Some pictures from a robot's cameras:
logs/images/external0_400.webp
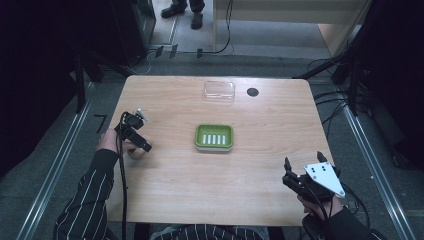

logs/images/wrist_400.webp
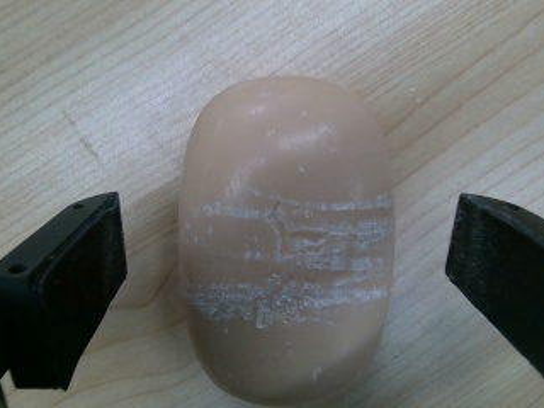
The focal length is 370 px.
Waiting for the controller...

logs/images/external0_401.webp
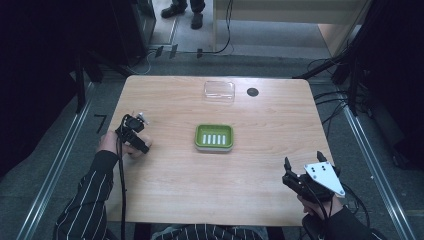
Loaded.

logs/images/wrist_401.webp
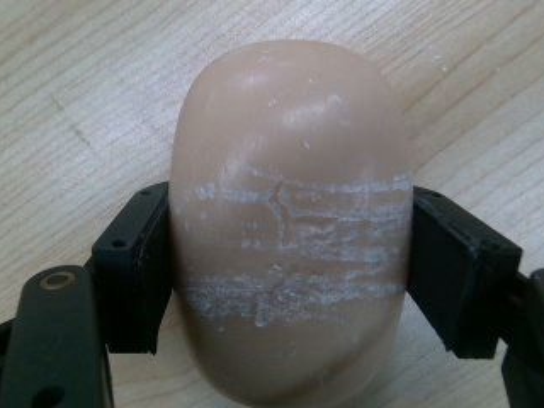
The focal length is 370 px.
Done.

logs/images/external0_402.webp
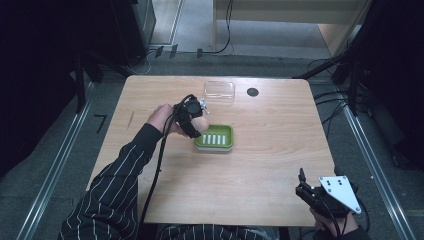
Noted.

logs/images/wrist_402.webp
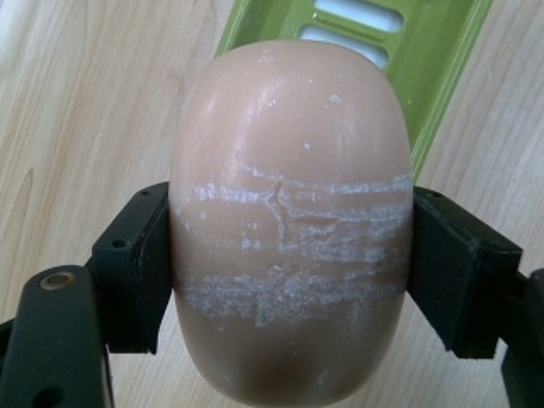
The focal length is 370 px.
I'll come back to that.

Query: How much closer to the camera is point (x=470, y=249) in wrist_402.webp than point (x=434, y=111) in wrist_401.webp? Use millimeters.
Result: 29 mm
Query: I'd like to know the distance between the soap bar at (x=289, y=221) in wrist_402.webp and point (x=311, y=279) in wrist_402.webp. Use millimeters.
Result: 14 mm
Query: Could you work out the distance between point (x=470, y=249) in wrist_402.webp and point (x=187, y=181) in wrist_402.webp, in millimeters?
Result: 59 mm
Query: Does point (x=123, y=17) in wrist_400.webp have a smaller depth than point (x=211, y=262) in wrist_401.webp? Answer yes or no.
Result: no
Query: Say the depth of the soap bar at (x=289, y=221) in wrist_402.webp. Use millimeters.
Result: 78 mm
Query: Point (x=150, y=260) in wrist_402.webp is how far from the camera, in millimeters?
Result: 77 mm
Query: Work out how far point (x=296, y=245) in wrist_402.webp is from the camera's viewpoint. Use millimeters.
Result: 79 mm
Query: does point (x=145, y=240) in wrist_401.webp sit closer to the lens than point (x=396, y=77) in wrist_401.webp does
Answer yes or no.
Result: yes
